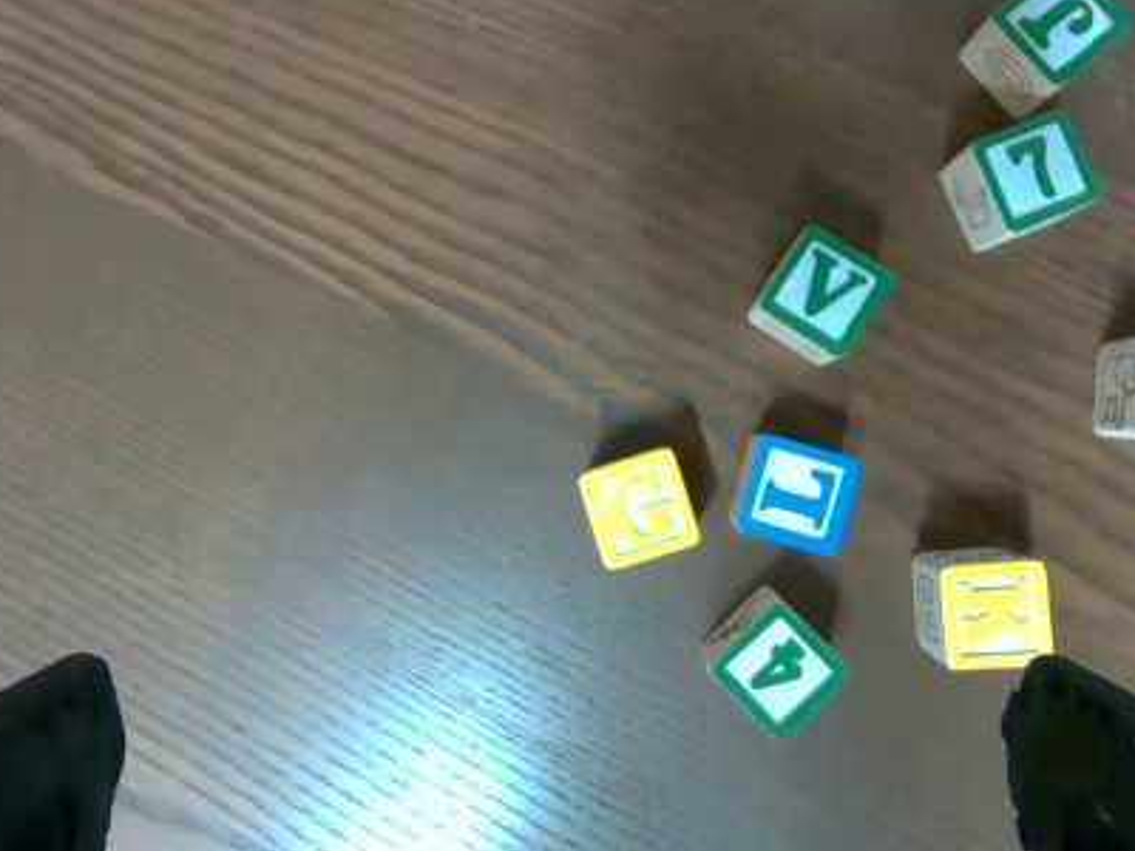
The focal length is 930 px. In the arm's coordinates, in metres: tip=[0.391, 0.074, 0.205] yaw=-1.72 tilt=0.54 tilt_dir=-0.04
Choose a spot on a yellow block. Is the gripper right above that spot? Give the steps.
Yellow block: at (634, 489)
Going straight down, the gripper lands at: (592, 546)
Error right in the image ≈ 0.012 m
Error up in the image ≈ 0.018 m
Image right, in the arm's axes = (cos(yaw), sin(yaw)) = (cos(-1.72), sin(-1.72)) = (-0.149, -0.989)
Image up, in the arm's axes = (-sin(yaw), cos(yaw)) = (0.989, -0.149)
Move = error right * image right + error up * image up = 0.012 * (-0.149, -0.989) + 0.018 * (0.989, -0.149) = (0.016, -0.015) m
Target = tip + move = (0.391, 0.074) + (0.016, -0.015) = (0.407, 0.059) m
Distance to move = sqrt(0.016^2 + (-0.015)^2) = 0.022 m
Lined up (within 0.02 m)? 0.022 >= 0.02, so no
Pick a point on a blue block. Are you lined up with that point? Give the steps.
Blue block: at (795, 483)
Going straight down, the gripper lands at: (592, 546)
Error right in the image ≈ 0.061 m
Error up in the image ≈ 0.020 m
Image right, in the arm's axes = (cos(yaw), sin(yaw)) = (cos(-1.72), sin(-1.72)) = (-0.149, -0.989)
Image up, in the arm's axes = (-sin(yaw), cos(yaw)) = (0.989, -0.149)
Move = error right * image right + error up * image up = 0.061 * (-0.149, -0.989) + 0.020 * (0.989, -0.149) = (0.011, -0.063) m
Target = tip + move = (0.391, 0.074) + (0.011, -0.063) = (0.402, 0.011) m
Distance to move = sqrt(0.011^2 + (-0.063)^2) = 0.064 m
Lined up (within 0.02 m)? 0.064 >= 0.02, so no
